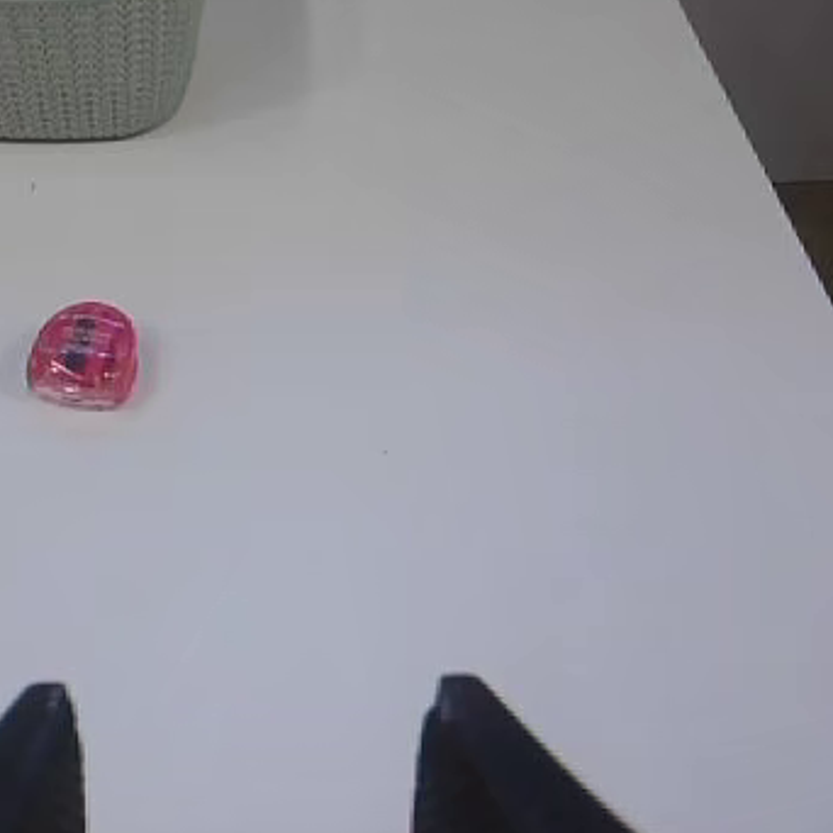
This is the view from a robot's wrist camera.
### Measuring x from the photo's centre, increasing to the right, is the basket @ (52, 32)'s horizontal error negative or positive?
Negative

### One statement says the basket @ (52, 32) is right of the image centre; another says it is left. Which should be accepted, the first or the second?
The second

